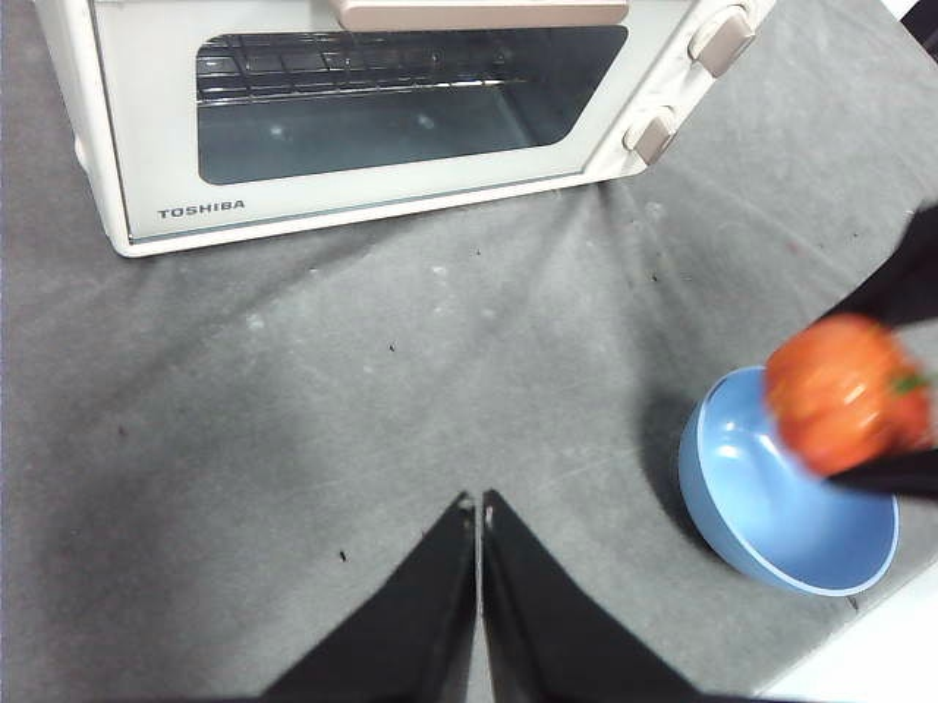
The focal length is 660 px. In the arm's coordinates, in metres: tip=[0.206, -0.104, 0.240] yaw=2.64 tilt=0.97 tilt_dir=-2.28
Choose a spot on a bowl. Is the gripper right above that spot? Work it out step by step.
Bowl: pixel (799, 533)
Spot straight below the gripper: (344, 666)
Error right in the image ~ 0.274 m
Error up in the image ~ 0.086 m
Image right, in the arm's axes = (cos(yaw), sin(yaw)) = (cos(2.64), sin(2.64)) = (-0.877, 0.481)
Image up, in the arm's axes = (-sin(yaw), cos(yaw)) = (-0.481, -0.877)
Move = error right * image right + error up * image up = 0.274 * (-0.877, 0.481) + 0.086 * (-0.481, -0.877) = (-0.282, 0.056) m
Goal = tip + move = (0.206, -0.104) + (-0.282, 0.056) = (-0.076, -0.048) m
Length of the move = sqrt((-0.282)**2 + 0.056**2) = 0.288 m
Lined up (within 0.02 m)? 0.288 >= 0.02, so no
